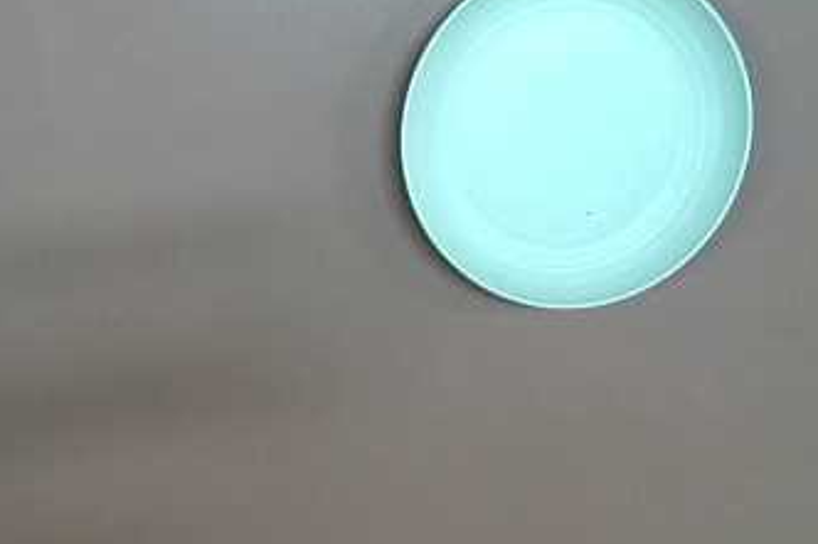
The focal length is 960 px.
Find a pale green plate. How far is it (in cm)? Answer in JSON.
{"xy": [577, 102], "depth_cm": 61.4}
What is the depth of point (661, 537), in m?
0.694
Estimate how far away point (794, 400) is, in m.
0.669
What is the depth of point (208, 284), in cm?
64.4
